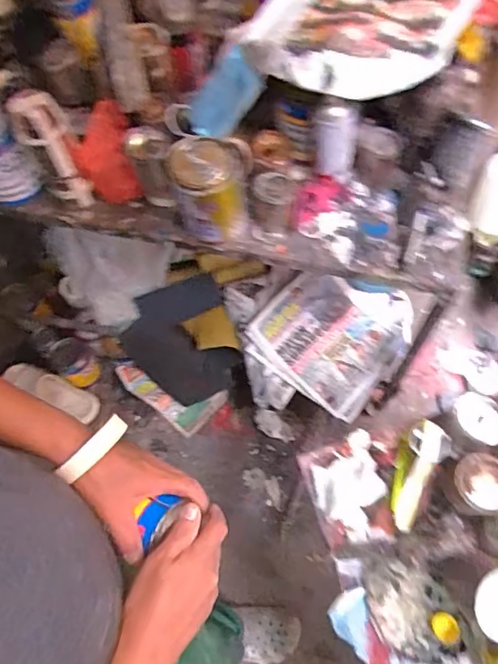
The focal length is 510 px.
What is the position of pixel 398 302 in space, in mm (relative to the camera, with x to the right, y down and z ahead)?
(405, -76, 1359)

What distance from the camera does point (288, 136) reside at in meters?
0.910

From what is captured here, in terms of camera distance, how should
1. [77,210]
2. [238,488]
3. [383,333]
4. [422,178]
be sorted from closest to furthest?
[422,178], [77,210], [383,333], [238,488]

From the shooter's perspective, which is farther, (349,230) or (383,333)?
(383,333)

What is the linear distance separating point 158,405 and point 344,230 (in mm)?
867

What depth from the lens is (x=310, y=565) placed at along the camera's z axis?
129.9 centimetres

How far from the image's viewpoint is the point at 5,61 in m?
0.979

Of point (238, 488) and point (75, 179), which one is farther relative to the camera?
point (238, 488)

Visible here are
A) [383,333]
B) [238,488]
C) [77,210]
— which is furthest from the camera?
[238,488]

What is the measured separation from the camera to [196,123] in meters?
0.924

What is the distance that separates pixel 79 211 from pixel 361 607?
777 millimetres

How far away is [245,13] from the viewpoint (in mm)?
1052

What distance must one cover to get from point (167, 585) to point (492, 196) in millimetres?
1428

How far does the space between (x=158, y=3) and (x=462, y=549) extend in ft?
3.274

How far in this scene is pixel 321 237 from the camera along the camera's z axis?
0.895m

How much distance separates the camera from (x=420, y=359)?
147.1 centimetres

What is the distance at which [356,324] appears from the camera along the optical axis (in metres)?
1.326

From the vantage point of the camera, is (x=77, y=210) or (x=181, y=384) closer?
(x=77, y=210)

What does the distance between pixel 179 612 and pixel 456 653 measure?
0.400 meters

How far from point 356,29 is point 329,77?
13.0cm

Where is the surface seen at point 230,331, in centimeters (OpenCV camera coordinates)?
(-4.2, 0.3, 133.4)

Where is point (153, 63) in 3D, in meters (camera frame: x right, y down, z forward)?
(-0.158, -0.453, 0.927)

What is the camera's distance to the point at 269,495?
4.638 ft
